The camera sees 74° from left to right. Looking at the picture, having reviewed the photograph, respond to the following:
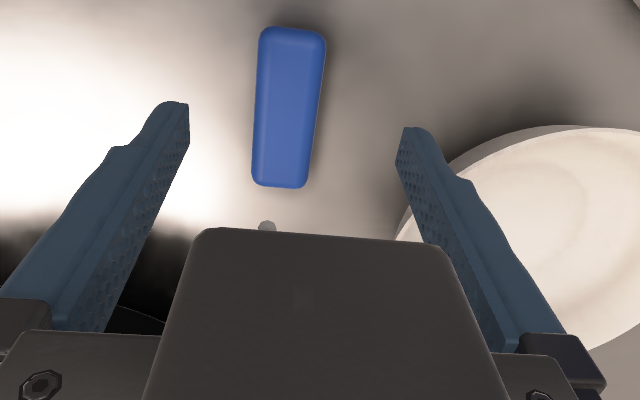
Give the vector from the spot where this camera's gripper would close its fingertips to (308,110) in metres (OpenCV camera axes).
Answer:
(0.004, -0.016, 0.031)

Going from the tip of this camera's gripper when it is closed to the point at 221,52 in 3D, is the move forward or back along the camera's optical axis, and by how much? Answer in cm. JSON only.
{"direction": "forward", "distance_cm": 2.8}

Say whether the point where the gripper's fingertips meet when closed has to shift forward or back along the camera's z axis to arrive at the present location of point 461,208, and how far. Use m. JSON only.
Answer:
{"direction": "back", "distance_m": 0.047}

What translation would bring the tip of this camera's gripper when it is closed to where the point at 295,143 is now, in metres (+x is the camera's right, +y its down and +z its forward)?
(-0.003, -0.002, 0.040)

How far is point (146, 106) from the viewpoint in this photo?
208 millimetres

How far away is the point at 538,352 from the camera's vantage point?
0.080 metres

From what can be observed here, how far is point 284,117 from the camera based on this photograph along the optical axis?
7.81 inches

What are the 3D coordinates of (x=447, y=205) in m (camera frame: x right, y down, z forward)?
(0.036, 0.002, 0.122)

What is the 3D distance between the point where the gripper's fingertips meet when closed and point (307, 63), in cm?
3.8

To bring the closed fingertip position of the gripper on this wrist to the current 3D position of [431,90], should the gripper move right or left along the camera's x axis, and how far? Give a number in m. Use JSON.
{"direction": "right", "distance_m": 0.063}

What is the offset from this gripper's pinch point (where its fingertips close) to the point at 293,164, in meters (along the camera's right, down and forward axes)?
(-0.004, 0.008, 0.046)

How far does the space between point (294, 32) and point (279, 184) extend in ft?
0.244

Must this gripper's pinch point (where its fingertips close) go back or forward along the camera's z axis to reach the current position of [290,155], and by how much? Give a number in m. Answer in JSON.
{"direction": "forward", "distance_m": 0.043}

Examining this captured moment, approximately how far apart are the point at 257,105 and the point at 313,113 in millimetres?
26

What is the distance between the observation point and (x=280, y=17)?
0.187 metres

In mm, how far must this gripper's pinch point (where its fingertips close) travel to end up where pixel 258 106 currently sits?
40

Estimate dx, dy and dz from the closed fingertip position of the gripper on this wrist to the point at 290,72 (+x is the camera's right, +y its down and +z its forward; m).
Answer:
(-0.004, -0.030, 0.020)

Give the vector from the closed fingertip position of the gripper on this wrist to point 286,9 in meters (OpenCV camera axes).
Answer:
(-0.006, -0.057, 0.019)

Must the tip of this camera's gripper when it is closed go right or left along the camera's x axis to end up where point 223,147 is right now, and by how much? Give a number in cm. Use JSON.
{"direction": "left", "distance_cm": 4.1}

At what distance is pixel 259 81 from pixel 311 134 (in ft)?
0.114
